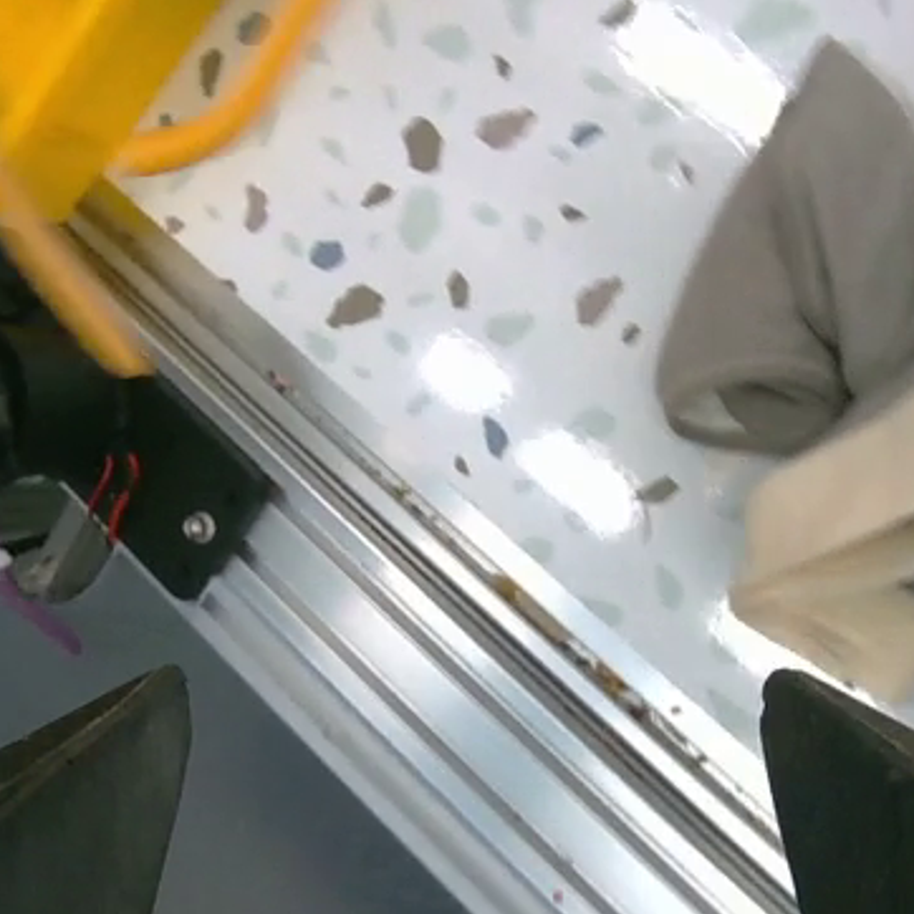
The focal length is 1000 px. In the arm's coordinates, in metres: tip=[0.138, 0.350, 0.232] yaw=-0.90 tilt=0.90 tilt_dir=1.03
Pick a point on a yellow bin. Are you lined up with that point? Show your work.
Yellow bin: pixel (66, 61)
Where the gripper would land, going straight down: (731, 597)
Gap right in the image ≈ -0.235 m
Gap up in the image ≈ 0.199 m
Image right, in the arm's axes = (cos(yaw), sin(yaw)) = (cos(-0.90), sin(-0.90)) = (0.622, -0.783)
Image up, in the arm's axes = (-sin(yaw), cos(yaw)) = (0.783, 0.622)
Move = gap right × image right + gap up × image up = -0.235 × (0.622, -0.783) + 0.199 × (0.783, 0.622) = (0.010, 0.308) m
New position = tip + move = (0.138, 0.350) + (0.010, 0.308) = (0.148, 0.658) m
Distance to move = √(0.010² + 0.308²) = 0.308 m
Lined up (within 0.02 m)? 0.308 ≥ 0.02, so no
